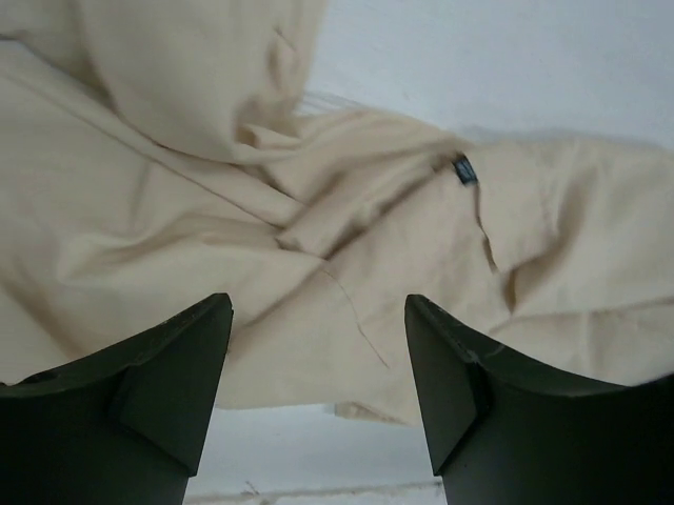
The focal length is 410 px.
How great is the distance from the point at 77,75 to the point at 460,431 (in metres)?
0.281

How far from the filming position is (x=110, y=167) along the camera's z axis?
0.818 ft

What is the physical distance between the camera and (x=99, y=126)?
245mm

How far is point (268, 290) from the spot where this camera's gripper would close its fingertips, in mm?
120

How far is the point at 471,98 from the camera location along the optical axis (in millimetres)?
342

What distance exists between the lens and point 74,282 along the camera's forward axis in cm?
24.4

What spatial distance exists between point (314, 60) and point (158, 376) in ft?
0.871

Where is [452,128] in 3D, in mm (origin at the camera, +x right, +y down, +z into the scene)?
(93, -107, 340)

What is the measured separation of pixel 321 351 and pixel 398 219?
0.107 m

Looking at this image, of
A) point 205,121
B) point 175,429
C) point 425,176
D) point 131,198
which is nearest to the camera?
point 175,429

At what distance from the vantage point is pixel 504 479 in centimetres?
7.1

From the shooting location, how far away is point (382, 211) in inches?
11.88

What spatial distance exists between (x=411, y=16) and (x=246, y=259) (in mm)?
225

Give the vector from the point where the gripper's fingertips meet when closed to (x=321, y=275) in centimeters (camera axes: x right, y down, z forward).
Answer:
(-0.6, -0.5, 12.6)

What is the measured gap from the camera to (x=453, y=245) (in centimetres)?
31.7

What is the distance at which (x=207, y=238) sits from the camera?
247 mm

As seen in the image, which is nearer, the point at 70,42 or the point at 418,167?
the point at 70,42

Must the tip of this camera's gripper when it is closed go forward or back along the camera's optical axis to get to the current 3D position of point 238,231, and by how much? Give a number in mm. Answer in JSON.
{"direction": "forward", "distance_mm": 112}

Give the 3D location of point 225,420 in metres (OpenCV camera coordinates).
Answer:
(-0.086, 0.123, 0.310)

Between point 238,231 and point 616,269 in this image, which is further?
point 616,269

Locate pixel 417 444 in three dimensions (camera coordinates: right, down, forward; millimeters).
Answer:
(71, 171, 376)

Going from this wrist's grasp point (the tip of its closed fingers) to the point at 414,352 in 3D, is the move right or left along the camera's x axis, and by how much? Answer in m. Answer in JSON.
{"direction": "right", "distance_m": 0.031}

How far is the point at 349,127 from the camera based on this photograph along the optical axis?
0.308 m

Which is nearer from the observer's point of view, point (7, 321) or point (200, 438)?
point (200, 438)

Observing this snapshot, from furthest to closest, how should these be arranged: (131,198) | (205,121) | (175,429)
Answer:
(131,198) > (205,121) > (175,429)

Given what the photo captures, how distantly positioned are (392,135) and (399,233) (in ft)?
0.273
